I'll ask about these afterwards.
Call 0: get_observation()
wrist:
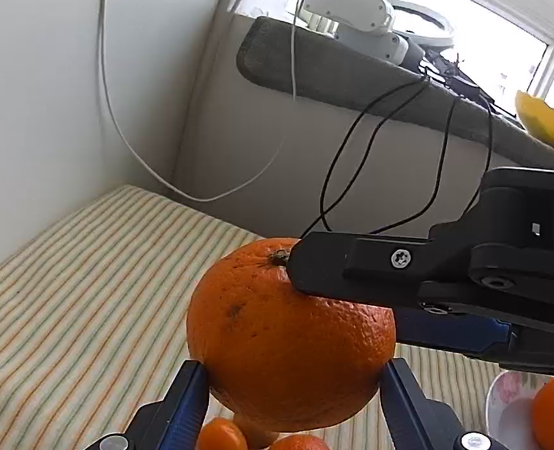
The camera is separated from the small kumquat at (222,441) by seventeen centimetres.
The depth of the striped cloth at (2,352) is eighteen centimetres.
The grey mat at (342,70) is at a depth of forty-three centimetres.
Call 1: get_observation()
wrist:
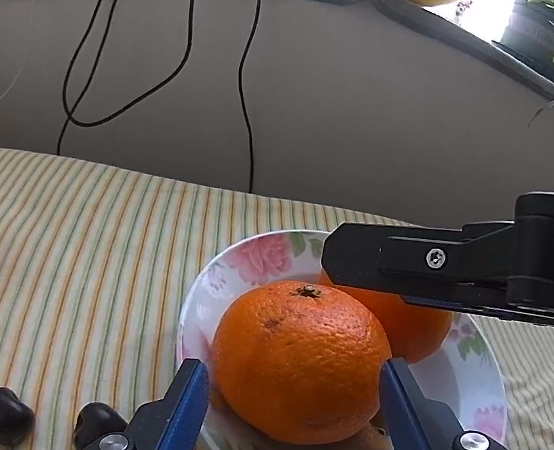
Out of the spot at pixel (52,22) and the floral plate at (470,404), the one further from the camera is the spot at pixel (52,22).
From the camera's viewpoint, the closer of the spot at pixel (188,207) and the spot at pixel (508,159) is the spot at pixel (188,207).
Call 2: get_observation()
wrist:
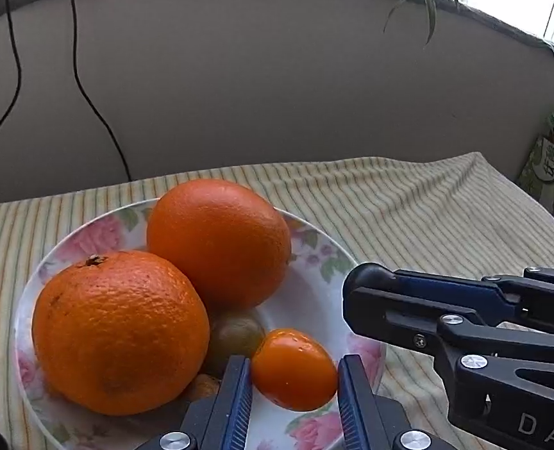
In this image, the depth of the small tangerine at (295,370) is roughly eleven centimetres.
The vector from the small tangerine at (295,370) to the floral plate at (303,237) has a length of thirteen centimetres.
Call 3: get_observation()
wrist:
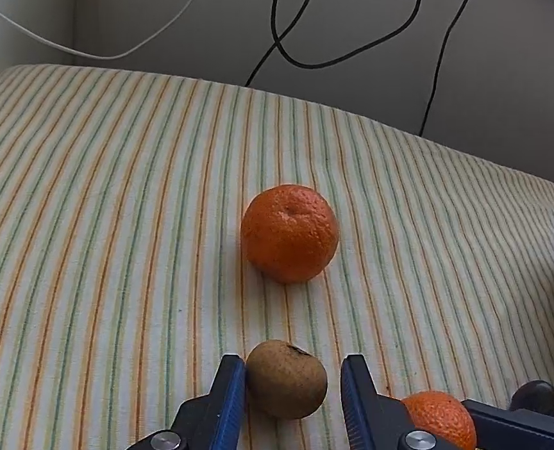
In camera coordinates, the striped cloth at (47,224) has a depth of fifteen centimetres.
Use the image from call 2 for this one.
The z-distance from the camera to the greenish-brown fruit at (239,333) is sixteen centimetres.
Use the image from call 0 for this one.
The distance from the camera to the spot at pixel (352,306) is eleven centimetres.
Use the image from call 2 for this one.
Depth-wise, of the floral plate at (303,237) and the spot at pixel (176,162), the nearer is the floral plate at (303,237).
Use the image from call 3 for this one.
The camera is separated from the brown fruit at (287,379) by eleven centimetres.
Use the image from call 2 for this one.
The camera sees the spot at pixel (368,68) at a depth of forty-eight centimetres.
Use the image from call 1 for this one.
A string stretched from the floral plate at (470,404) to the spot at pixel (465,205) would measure forty centimetres.
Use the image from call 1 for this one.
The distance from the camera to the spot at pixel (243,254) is twenty-one centimetres.
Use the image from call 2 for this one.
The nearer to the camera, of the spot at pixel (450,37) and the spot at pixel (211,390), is the spot at pixel (211,390).
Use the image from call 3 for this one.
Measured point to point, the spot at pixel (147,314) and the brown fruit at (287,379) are six centimetres apart.
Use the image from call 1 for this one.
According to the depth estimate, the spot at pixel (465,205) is fifty-two centimetres from the camera.
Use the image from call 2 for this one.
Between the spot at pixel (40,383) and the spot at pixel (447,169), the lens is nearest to the spot at pixel (40,383).
